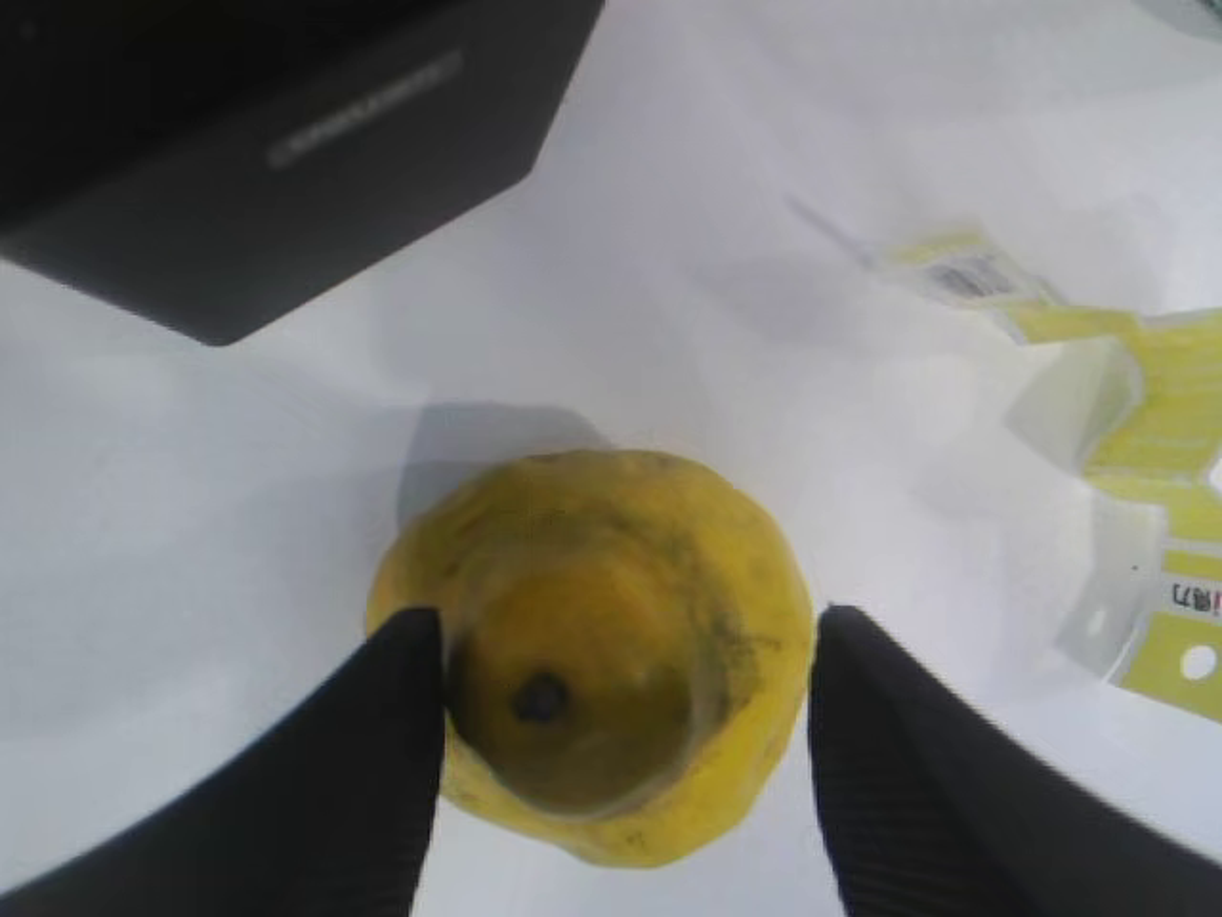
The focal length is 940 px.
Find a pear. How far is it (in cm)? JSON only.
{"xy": [610, 725], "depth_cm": 10.4}
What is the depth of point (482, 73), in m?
0.11
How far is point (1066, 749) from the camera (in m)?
0.21
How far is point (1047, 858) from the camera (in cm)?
6.7
